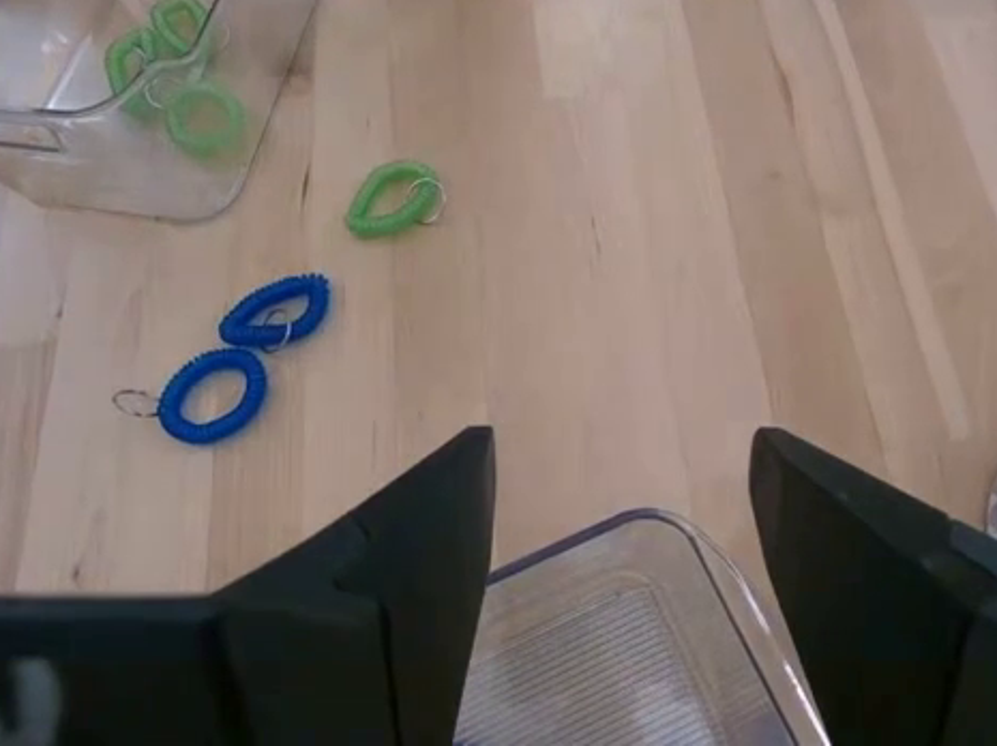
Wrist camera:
Operator: Determine whether the green keychain near column 423, row 202 is within 20in of the end-effector fingertips.
Robot: Yes.
Operator: Sideways, where's the blue keychain near column 247, row 335 compared to the fingertips?
Robot: 6.8in to the left.
Operator: The blue keychain near column 247, row 335 — how far ahead of the fingertips along the approach axis?
Robot: 9.9in.
